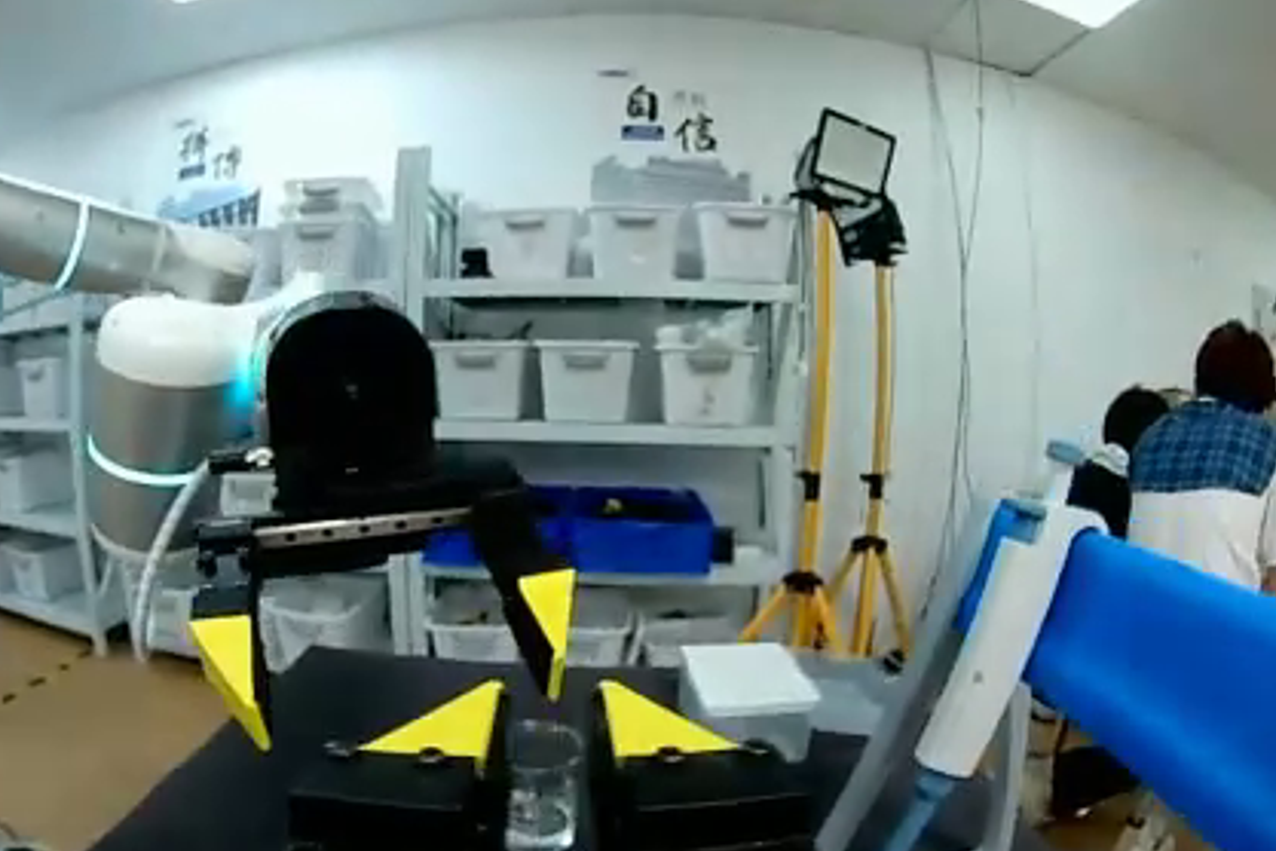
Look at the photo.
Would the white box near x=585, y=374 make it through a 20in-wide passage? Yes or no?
yes
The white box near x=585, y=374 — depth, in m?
approx. 1.831m
